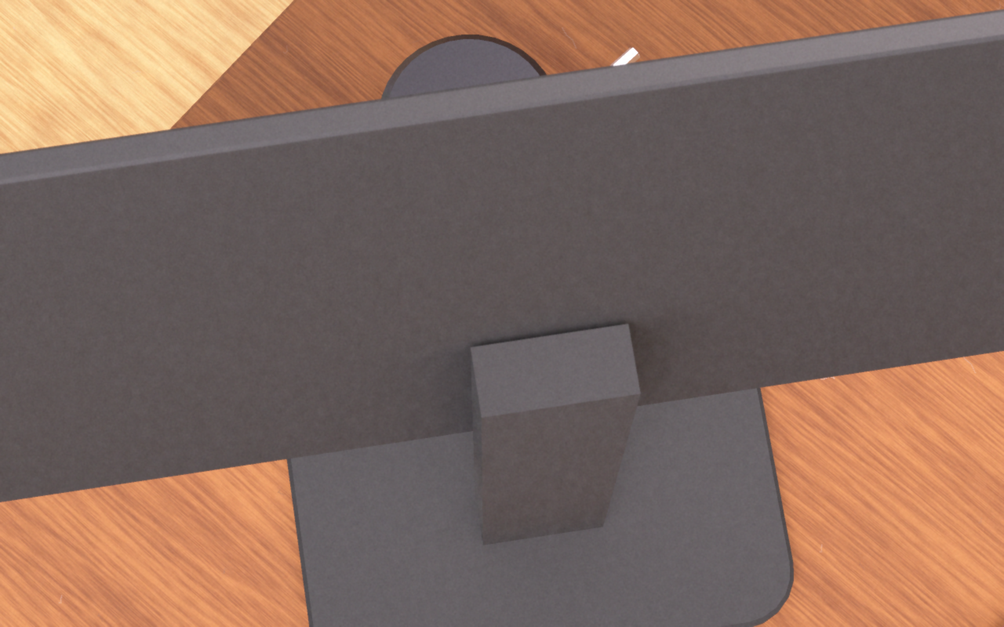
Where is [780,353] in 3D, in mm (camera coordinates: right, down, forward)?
(106, 15, 899)

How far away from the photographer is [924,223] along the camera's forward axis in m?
0.749

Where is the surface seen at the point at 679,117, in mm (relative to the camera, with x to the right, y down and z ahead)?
(46, -51, 612)

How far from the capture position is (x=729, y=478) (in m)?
1.071

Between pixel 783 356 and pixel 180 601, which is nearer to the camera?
pixel 783 356

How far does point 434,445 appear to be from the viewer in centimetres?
107.4

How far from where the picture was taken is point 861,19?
113.9 cm

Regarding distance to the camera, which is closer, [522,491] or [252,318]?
[252,318]

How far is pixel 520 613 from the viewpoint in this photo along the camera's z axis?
105.4cm

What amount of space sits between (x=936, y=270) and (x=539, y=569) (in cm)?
31.0

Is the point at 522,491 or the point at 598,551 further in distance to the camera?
the point at 598,551

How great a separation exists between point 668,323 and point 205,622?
335mm

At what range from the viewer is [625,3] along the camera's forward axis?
3.742 ft

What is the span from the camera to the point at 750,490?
3.508ft

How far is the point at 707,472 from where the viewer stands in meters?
1.071

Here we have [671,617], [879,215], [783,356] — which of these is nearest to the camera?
[879,215]

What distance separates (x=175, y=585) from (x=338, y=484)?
0.087 meters

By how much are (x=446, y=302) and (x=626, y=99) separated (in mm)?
175

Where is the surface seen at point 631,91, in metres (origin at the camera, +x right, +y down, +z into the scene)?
(0.032, -0.056, 0.587)

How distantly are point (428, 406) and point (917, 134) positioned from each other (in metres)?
0.289

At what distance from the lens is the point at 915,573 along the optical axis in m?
1.070

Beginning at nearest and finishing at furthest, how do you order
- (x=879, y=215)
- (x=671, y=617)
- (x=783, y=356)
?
(x=879, y=215) < (x=783, y=356) < (x=671, y=617)

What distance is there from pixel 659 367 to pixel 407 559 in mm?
219
